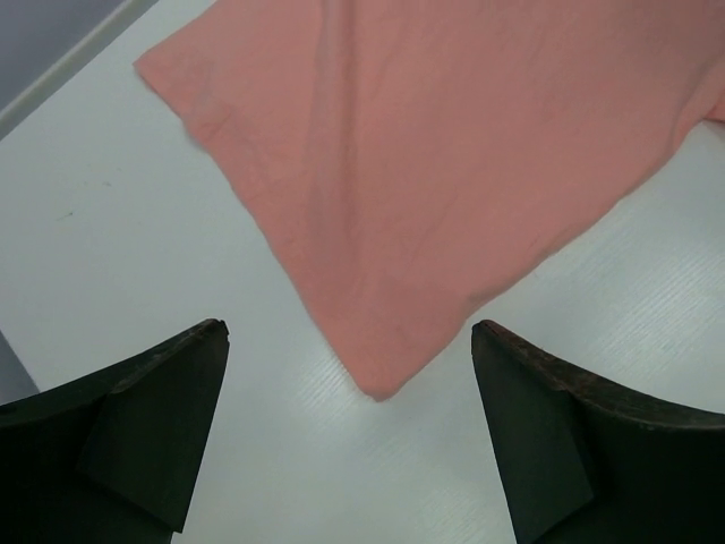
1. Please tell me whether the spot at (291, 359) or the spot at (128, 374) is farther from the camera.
As for the spot at (291, 359) and the spot at (128, 374), the farther away is the spot at (291, 359).
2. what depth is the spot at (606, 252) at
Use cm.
The distance between the camera and the spot at (606, 252) comes out to 38.8 centimetres.
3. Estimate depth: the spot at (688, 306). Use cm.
In camera coordinates, the spot at (688, 306) has a depth of 37.1 centimetres.
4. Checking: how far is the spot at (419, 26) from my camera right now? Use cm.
The camera sees the spot at (419, 26) at a depth of 44.8 centimetres.
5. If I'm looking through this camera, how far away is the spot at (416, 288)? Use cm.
The distance from the camera to the spot at (416, 288) is 40.3 centimetres.
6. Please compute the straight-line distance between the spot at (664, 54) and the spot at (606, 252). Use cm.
The estimated distance from the spot at (606, 252) to the spot at (664, 54) is 19.6 centimetres.
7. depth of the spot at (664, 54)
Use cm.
The distance between the camera and the spot at (664, 54) comes out to 40.6 centimetres.
